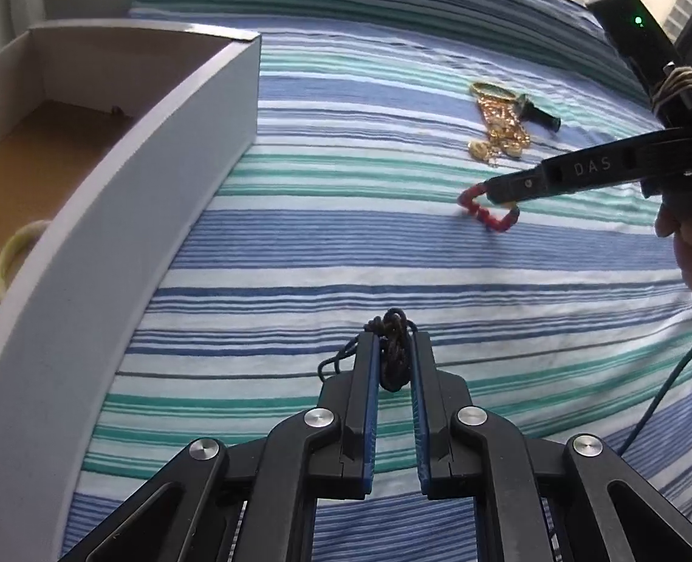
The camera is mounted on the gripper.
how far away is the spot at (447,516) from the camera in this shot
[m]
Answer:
0.180 m
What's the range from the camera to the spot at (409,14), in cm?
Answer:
50.0 cm
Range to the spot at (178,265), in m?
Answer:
0.239 m
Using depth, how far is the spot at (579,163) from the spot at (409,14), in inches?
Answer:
20.8 in
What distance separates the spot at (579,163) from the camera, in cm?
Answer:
14.1 cm
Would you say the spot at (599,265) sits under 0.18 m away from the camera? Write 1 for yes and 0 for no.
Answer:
0
